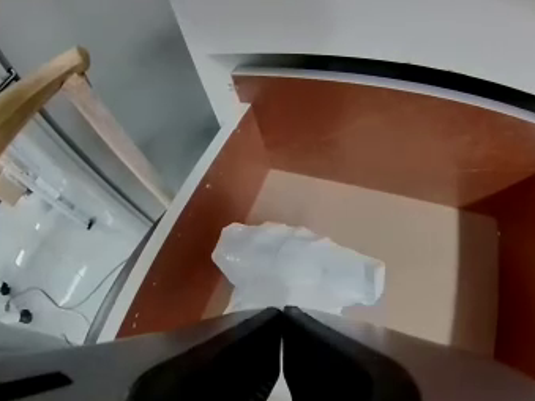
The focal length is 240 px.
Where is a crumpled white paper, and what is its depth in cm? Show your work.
Pixel: (297, 264)
Endpoints: (218, 267), (384, 269)
Apparent size = sqrt((384 - 218)**2 + (269 - 267)**2) = 166 px
Real size ~ 9.5 cm
Depth = focal length * real size / apparent size = 240 * 9.5 / 166 = 13.7 cm
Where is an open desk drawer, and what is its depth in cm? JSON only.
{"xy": [490, 190], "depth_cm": 18.7}
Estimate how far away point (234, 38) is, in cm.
13.6
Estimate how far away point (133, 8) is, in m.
0.430
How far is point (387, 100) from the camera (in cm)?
15.9
